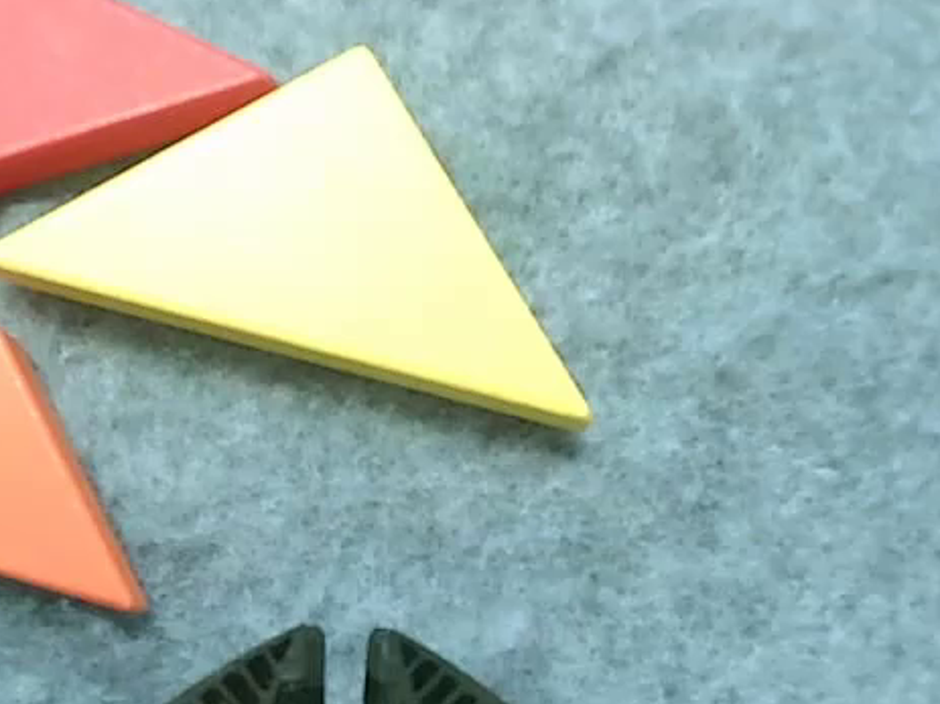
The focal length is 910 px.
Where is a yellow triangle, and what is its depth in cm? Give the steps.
Location: (305, 228)
Opposite edges: (282, 351), (362, 47)
Apparent span = sqrt((362 - 282)^2 + (351 - 47)^2) = 314 px
Physical span ≈ 4.9 cm
Distance = focal length * physical span / apparent span = 910 * 4.9 / 314 = 14.2 cm
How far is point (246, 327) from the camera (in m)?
0.135
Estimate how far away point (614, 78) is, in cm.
14.9
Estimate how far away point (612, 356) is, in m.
0.142
